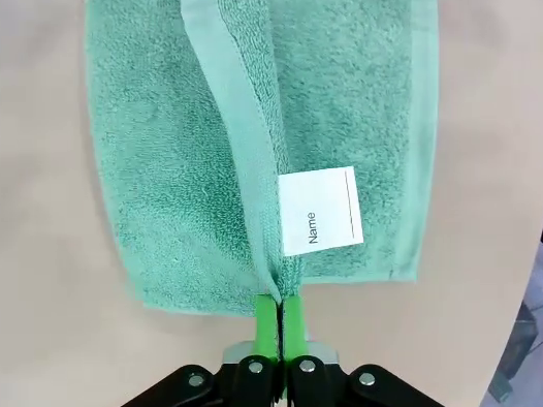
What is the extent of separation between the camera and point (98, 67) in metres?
0.180

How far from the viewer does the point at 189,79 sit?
177mm

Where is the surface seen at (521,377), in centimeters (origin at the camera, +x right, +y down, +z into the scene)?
(134.3, 90.1, 151.7)

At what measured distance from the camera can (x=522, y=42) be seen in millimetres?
194

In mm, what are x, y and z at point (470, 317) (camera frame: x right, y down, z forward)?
(158, 88, 257)

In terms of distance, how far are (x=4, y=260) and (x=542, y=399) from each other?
2.581m

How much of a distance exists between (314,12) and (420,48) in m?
0.065

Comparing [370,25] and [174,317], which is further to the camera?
[174,317]

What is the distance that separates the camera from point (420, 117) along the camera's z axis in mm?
207

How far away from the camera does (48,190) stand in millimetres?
208

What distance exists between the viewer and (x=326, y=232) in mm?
175

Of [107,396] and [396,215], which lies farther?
[107,396]

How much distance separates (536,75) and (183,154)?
23.6cm

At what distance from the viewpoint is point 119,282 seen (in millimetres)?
230

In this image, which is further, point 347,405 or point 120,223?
point 120,223

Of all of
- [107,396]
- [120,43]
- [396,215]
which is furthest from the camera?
[107,396]

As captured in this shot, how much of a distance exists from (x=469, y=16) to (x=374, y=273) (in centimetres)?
17.8

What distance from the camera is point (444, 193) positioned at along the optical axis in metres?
0.223

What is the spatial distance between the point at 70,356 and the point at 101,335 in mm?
43

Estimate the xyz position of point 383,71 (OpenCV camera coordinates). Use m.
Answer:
(0.063, -0.075, 0.197)

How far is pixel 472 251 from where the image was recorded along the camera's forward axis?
23.8 cm

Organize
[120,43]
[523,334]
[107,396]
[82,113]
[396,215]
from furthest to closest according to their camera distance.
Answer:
[523,334]
[107,396]
[396,215]
[82,113]
[120,43]

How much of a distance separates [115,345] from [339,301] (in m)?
0.166
